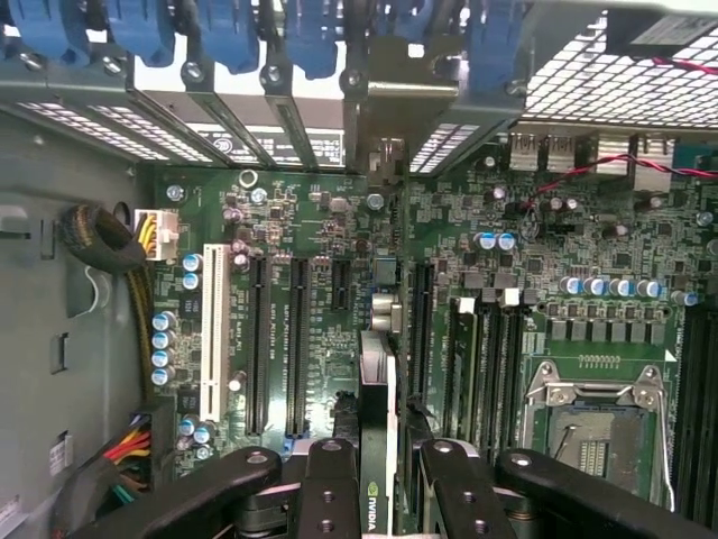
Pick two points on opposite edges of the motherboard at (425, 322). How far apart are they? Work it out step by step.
Physical size ~ 27.4 cm
Opposite edges: (154, 306), (682, 339)
Apparent size = sqrt((682 - 154)**2 + (339 - 306)**2) = 529 px
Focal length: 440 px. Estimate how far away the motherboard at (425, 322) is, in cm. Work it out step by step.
Depth = focal length * physical size / apparent size = 440 * 27.4 / 529 = 22.8 cm
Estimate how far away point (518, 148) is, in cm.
20.6
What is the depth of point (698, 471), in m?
0.231
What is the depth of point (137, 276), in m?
0.210
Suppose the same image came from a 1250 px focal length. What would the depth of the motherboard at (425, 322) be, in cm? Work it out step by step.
Depth = focal length * physical size / apparent size = 1250 * 27.4 / 529 = 64.7 cm
